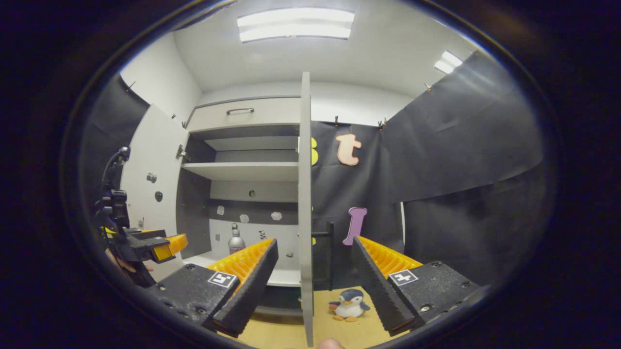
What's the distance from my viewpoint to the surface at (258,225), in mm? roughly 666 millimeters
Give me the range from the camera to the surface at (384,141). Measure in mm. roughly 1140 millimeters
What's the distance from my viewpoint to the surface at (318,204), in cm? roughly 99.5 centimeters
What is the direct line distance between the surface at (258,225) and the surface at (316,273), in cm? roughly 57.9 centimeters
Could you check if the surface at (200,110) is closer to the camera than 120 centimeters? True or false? true
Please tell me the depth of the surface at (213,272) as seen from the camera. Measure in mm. roughly 64 millimeters
